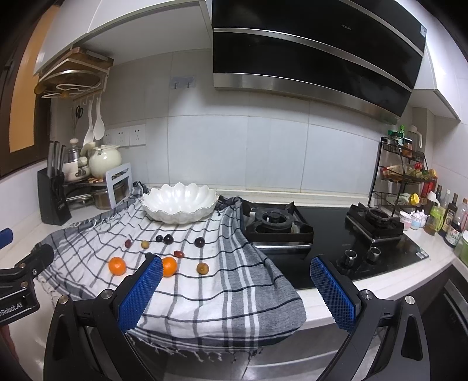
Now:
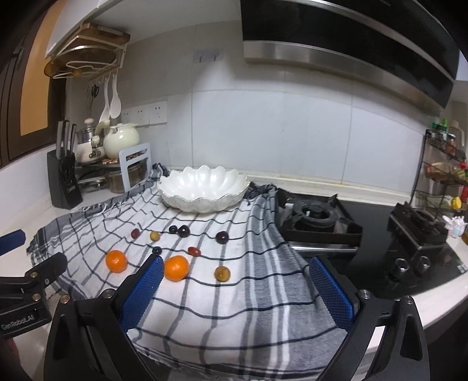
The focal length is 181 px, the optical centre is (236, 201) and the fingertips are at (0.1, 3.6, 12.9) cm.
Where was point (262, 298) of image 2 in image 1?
[234, 283]
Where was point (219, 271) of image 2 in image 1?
[200, 267]
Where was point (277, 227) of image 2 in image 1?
[242, 232]
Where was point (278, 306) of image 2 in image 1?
[246, 288]
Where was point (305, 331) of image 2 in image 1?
[269, 304]
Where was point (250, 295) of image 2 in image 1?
[225, 282]
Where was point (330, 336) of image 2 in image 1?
[288, 307]
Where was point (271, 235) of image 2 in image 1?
[237, 238]
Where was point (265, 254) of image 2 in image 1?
[234, 253]
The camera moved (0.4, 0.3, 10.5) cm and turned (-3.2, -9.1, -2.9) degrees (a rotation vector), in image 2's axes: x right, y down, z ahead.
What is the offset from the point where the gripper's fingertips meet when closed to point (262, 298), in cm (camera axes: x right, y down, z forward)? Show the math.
In image 1: (234, 283)
Lens distortion: too large to triangulate
Depth ≈ 24.3 cm
Right of the camera ≈ 3.9 cm
Down from the camera ≈ 14.6 cm
Offset = (right, down, depth) - fingertips = (3.9, 14.6, 24.3) - (0.1, 3.6, 12.9) = (3.8, 11.0, 11.4) cm
Between the fingers? no
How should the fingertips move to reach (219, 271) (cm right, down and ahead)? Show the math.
In image 1: (200, 267)
Lens distortion: small
Without the rotation = (200, 267) rotated by (3.2, 9.1, 2.9) degrees = (227, 253)
Shift in y = 253 - 271 = -18 px
Pixels from centre = 253 - 201 = 52 px
Depth = (focal length × move down - pixels from centre × move ahead) / shift = (181 × 0.3 - 52 × 10.5) / (-18) = (54.3 - 546) / (-18) = -491.7 / (-18) = 27.3 cm
Right of the camera ≈ -2.7 cm
Down from the camera ≈ 11.3 cm
Offset = (right, down, depth) - fingertips = (-2.7, 11.3, 27.3) - (0.1, 3.6, 12.9) = (-2.8, 7.7, 14.4) cm
Between the fingers? no
